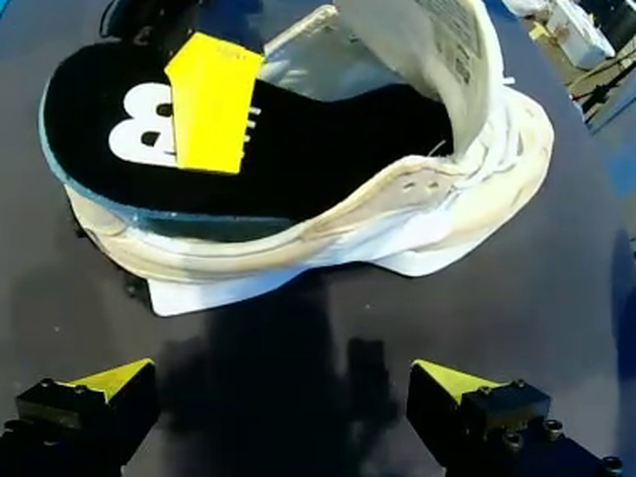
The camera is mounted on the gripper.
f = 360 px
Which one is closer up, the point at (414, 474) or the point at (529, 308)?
The point at (414, 474)
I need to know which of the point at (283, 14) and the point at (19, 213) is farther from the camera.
The point at (283, 14)
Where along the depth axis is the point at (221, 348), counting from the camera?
18.8 centimetres
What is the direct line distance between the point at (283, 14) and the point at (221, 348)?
27.6 centimetres
